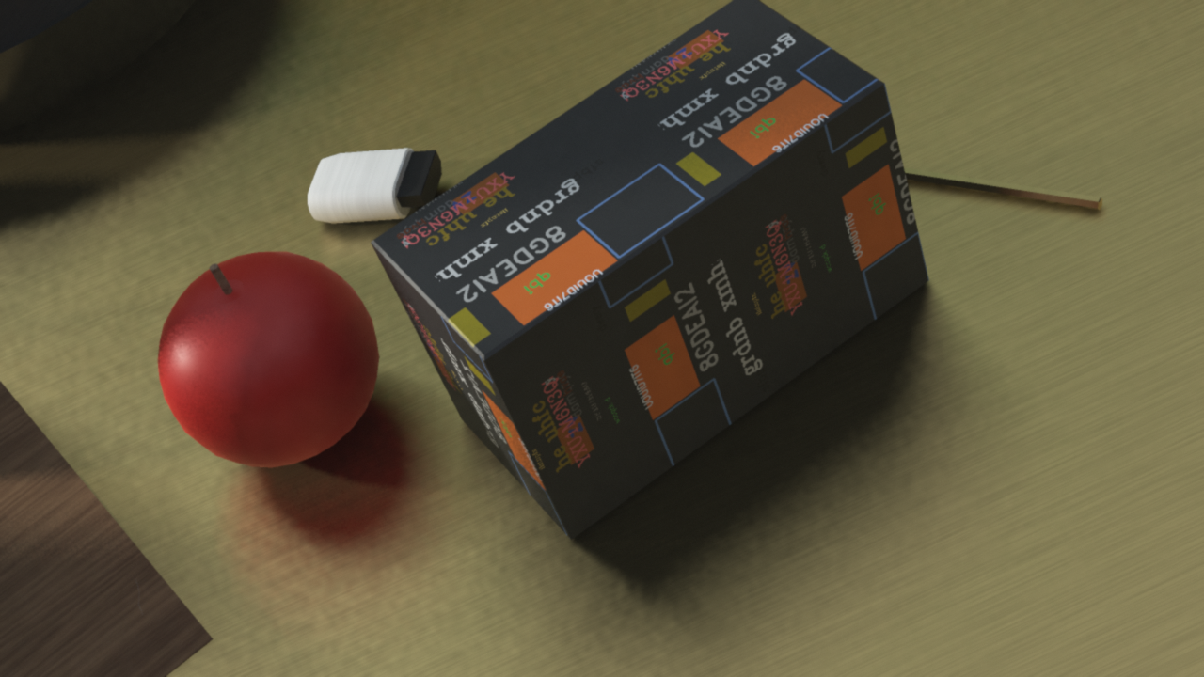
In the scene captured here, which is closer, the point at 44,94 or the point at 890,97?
the point at 890,97

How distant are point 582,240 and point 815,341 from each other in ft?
0.275

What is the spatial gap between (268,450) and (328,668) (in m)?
0.065

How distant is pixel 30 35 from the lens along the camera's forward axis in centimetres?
68.4

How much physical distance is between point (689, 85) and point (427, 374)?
12.6cm

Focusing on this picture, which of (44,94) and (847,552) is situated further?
(44,94)

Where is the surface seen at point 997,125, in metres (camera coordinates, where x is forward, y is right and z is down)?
(0.586, 0.119, -0.064)

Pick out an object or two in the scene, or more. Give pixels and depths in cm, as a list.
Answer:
- box [661, 258]: 48.6 cm

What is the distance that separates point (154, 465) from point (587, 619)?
0.159 m

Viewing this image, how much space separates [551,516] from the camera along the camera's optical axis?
529 mm

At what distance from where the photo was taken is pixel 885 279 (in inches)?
21.25

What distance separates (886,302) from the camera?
545 millimetres

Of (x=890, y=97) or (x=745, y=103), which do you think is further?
(x=890, y=97)

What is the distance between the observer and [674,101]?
1.689 feet

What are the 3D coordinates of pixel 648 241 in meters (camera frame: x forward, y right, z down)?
(0.482, 0.012, -0.024)

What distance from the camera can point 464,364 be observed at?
0.500 meters

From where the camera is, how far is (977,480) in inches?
19.74

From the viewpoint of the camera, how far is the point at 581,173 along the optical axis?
0.506 m
